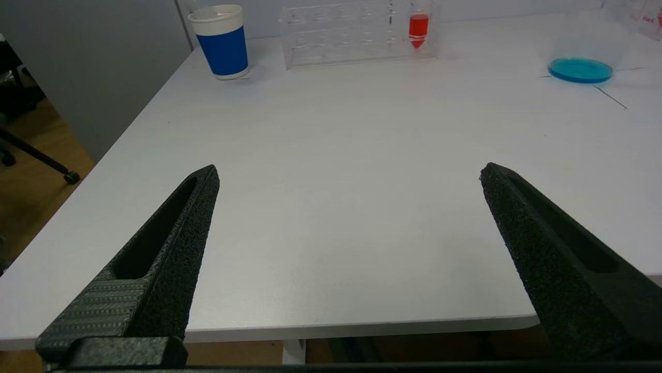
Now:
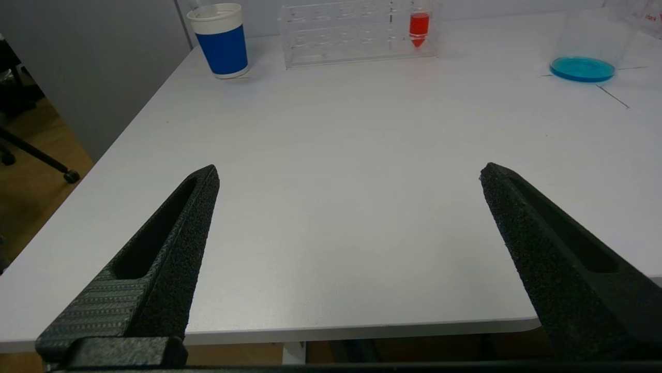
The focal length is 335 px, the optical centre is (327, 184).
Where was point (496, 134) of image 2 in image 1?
[495, 134]
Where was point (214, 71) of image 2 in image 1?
[214, 72]
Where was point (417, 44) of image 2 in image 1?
[416, 46]
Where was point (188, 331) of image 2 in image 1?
[189, 330]
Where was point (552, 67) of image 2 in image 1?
[550, 68]
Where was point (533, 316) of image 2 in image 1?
[532, 314]
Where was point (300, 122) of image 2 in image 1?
[300, 122]
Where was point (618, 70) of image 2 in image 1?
[616, 71]
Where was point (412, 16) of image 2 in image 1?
[412, 18]
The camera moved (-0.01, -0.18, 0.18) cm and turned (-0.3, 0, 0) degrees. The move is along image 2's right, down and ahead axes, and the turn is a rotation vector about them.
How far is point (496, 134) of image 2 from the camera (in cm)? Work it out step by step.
Same point in image 1: (495, 134)
Lens distortion: small
With the camera's turn undone = (495, 134) rotated by (0.3, 0, 0) degrees = (495, 132)
Parallax in y = 132 - 134 = -2 px, too small to triangulate
Depth by eye ≈ 35.3 cm
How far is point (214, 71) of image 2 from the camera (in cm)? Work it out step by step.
Same point in image 1: (214, 72)
Lens distortion: small
With the camera's turn undone = (214, 72) rotated by (0.3, 0, 0) degrees = (214, 70)
Parallax in y = 70 - 71 = -1 px, too small to triangulate
Depth by eye ≈ 52.6 cm
